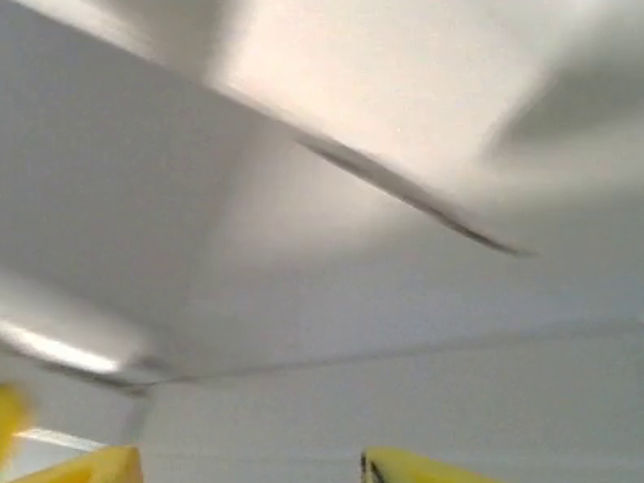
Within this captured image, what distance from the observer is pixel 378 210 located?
0.267 m

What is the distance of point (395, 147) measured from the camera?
0.838ft

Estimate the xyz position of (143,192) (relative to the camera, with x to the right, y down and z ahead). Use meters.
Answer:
(-0.102, -0.028, 0.357)

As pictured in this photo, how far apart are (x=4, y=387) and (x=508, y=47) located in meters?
0.211

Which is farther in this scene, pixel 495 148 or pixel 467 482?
pixel 495 148

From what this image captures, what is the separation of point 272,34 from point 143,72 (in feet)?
0.309

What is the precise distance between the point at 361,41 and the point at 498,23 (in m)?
0.054

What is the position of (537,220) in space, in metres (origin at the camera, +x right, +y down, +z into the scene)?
(0.073, -0.007, 0.229)

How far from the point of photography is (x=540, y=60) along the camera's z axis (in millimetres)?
217

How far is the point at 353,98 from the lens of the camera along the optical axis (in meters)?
0.263

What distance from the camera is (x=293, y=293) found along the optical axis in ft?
1.000

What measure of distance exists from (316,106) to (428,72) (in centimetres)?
5.3

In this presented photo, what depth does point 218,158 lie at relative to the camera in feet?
1.042

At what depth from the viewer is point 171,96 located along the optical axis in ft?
1.077

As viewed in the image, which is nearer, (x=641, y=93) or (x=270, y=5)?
(x=641, y=93)

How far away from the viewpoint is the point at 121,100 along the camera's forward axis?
35.3 centimetres

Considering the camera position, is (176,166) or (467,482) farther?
(176,166)

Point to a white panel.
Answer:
(459, 384)
